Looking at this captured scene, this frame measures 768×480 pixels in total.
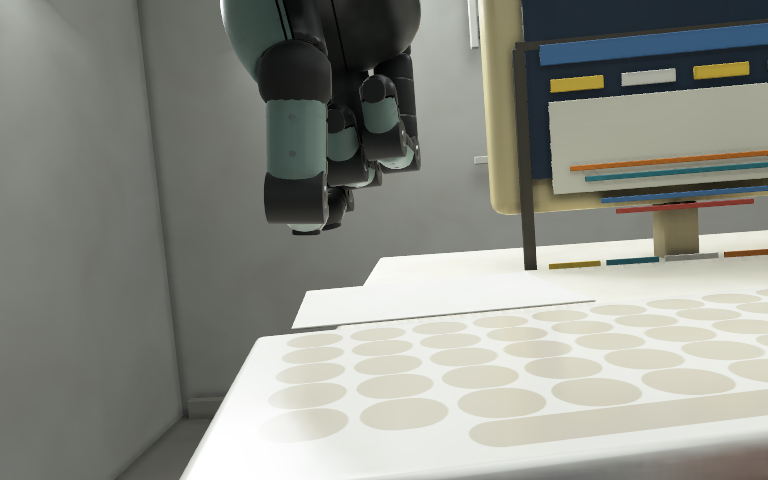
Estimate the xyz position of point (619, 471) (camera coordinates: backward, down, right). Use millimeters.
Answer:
(-247, 105, 107)

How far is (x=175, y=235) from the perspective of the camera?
2.34 metres

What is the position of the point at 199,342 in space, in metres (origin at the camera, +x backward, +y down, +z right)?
(-2.372, 0.447, -0.804)

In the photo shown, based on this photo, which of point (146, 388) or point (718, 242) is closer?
point (718, 242)

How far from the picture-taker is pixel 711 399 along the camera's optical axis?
11.67 inches

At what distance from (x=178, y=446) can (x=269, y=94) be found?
2239 mm

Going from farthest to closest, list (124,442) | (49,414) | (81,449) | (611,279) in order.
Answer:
1. (124,442)
2. (81,449)
3. (49,414)
4. (611,279)

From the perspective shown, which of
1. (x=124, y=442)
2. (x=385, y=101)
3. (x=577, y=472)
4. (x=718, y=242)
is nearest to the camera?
(x=385, y=101)

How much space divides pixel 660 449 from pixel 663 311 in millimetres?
277

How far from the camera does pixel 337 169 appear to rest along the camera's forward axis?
0.20 m

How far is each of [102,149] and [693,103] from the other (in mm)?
1839

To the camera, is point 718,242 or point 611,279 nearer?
point 611,279

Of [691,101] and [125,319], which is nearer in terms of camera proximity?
[691,101]

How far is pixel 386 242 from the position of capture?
227.9cm

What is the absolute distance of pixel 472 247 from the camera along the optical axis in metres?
2.26

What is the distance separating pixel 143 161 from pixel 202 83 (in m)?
0.41

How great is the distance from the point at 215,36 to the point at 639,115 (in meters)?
1.85

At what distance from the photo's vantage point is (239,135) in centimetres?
228.3

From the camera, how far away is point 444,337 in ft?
1.53

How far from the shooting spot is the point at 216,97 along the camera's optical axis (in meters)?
2.28

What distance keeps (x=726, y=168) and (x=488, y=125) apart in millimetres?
409

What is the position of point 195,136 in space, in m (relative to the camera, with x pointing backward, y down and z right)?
(-2.296, -0.437, -0.796)

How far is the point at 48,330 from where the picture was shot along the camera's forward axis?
1599 millimetres
